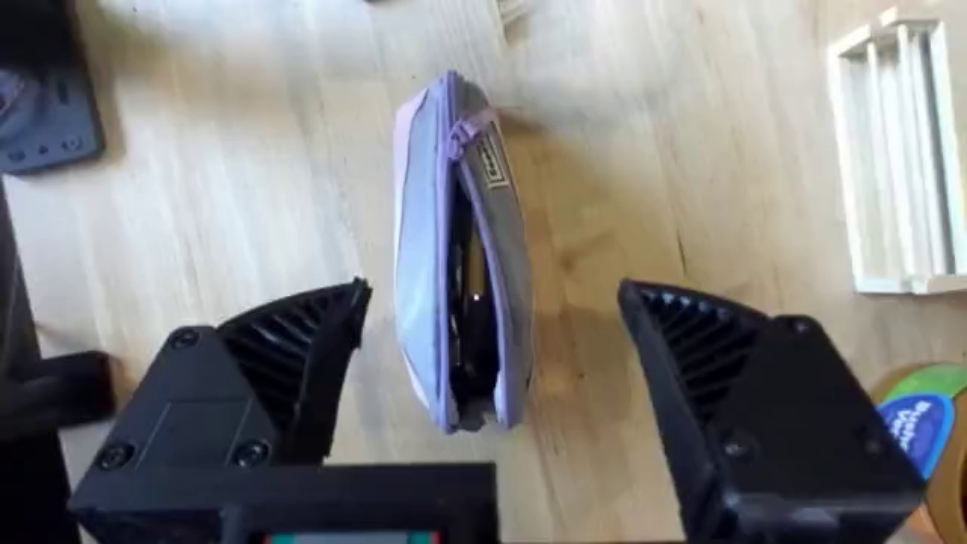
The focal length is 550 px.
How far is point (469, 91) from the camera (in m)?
0.331
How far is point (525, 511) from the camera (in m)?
0.390
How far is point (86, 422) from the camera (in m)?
0.371
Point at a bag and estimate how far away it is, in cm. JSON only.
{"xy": [461, 257], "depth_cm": 30.5}
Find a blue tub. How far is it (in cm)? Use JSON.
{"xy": [922, 425], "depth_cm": 34.4}
